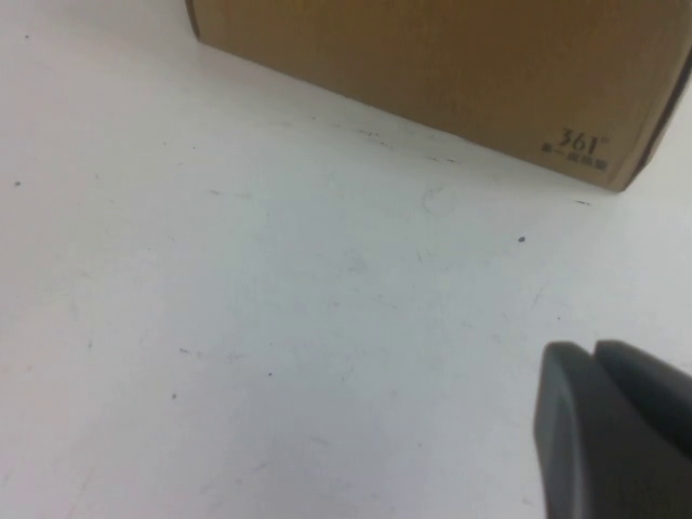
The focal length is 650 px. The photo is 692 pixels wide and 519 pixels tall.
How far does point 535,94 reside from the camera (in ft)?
1.183

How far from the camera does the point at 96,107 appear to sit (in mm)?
448

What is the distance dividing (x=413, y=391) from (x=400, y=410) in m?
0.012

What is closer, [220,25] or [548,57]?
[548,57]

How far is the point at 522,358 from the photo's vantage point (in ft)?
1.046

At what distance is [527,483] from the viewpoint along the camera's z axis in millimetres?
281

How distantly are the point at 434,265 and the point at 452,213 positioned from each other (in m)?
0.041

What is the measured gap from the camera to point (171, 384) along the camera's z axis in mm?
314

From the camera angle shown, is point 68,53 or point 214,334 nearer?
point 214,334

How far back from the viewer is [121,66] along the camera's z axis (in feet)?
1.563

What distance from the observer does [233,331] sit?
1.088 ft

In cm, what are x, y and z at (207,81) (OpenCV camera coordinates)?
(-9.2, -13.1, 46.3)

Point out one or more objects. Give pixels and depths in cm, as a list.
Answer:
- shoe box (454,65): 37.6 cm

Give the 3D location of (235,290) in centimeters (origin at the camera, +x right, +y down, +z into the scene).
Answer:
(-5.4, 1.3, 34.8)

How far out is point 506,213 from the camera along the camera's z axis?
0.377 meters

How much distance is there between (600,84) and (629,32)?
0.033 m

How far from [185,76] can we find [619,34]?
28.9cm
